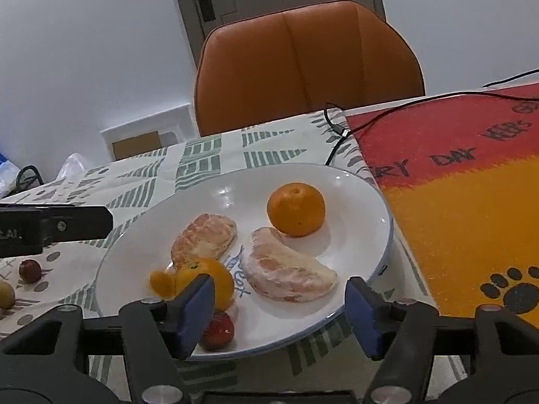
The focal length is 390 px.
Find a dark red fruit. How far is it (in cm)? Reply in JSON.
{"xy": [218, 334], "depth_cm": 20.6}
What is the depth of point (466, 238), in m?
0.265
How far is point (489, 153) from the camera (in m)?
0.365
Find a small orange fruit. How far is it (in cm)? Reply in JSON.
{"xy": [297, 204], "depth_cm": 28.5}
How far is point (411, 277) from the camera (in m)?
0.224
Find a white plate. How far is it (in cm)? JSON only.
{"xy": [352, 242], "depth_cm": 25.8}
